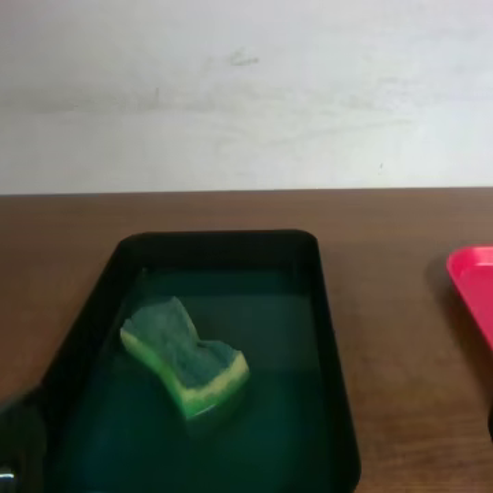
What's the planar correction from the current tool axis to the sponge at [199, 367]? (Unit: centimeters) Left by 5.1 cm, down by 13.5 cm
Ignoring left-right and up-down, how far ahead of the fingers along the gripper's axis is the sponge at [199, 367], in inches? Approximately 6.5 in
